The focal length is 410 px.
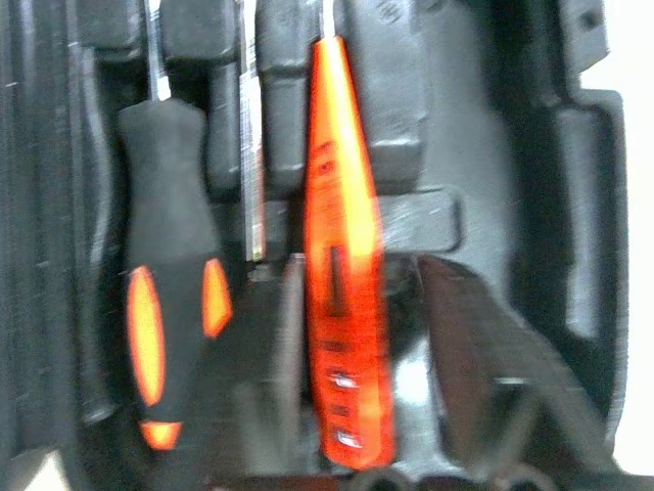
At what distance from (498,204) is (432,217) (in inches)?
1.01

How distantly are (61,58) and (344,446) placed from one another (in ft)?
0.429

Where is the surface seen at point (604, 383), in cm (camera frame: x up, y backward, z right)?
(-3.6, -10.5, 7.3)

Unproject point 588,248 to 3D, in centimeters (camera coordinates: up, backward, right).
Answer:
(0.0, -11.0, 7.2)

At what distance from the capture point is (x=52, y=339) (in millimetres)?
102

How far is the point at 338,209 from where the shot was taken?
108 millimetres

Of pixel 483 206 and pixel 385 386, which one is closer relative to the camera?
pixel 385 386

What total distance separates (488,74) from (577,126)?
0.042m

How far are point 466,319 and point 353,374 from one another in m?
0.040

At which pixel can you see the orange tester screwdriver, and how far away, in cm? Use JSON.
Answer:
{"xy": [343, 286], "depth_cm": 10.6}

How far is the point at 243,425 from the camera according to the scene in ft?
0.201

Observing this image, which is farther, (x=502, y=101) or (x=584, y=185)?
(x=502, y=101)

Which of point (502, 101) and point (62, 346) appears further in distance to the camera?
point (502, 101)

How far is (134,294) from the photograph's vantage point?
0.109 meters

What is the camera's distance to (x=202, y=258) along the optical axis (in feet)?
0.365

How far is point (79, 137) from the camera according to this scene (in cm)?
10.9

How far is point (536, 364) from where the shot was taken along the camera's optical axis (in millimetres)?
67

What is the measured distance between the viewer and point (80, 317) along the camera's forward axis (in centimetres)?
10.3
